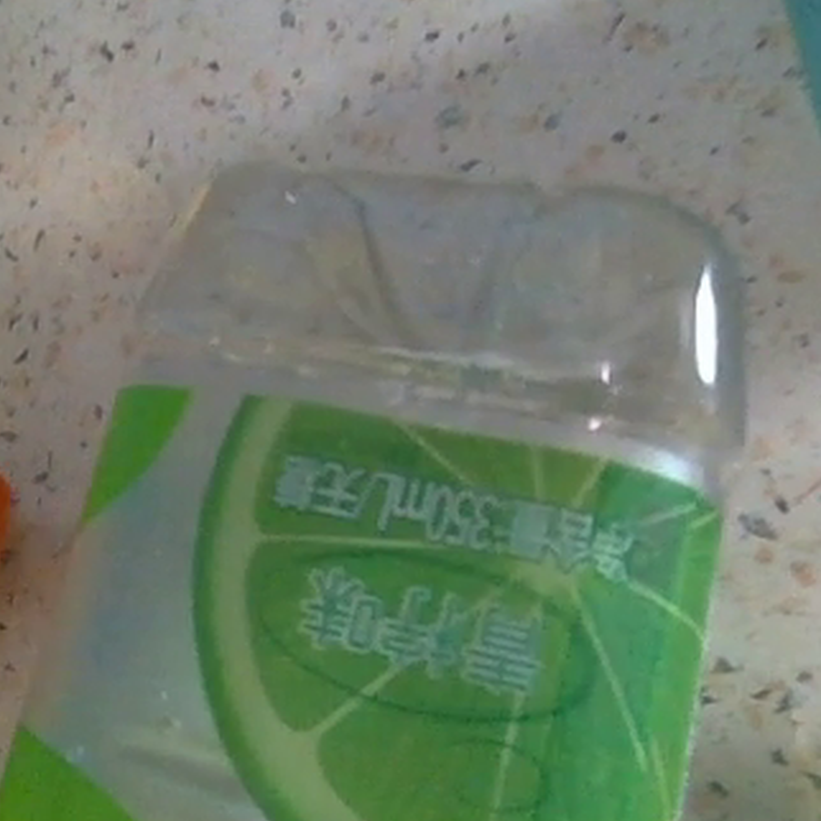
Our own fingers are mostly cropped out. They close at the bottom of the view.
<question>need the TCP aimed at the lime-label bottle at (429,676), camera frame up or down? Reply in plain English.</question>
<answer>Move the hand up.</answer>
<question>Work out how far the lime-label bottle at (429,676) is from the camera's viewpoint. No need to be exact. Reply in plain English.</question>
<answer>It's roughly 7cm from the lens.</answer>
